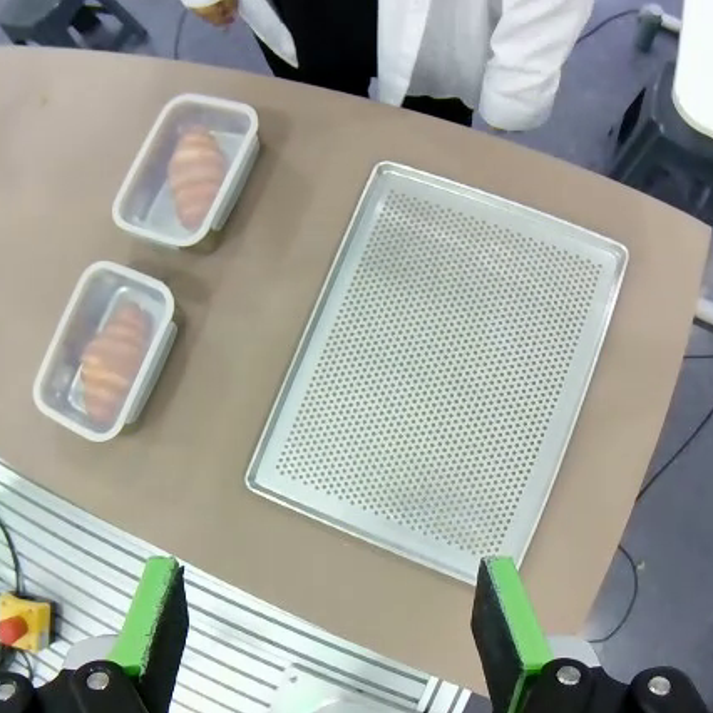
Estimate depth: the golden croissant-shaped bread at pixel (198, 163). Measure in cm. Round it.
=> 72 cm, roughly.
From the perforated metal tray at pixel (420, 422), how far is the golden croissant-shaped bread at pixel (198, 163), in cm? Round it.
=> Roughly 43 cm.
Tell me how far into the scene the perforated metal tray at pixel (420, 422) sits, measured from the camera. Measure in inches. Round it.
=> I'd estimate 25 in.
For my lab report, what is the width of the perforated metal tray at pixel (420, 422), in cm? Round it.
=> Somewhere near 31 cm.
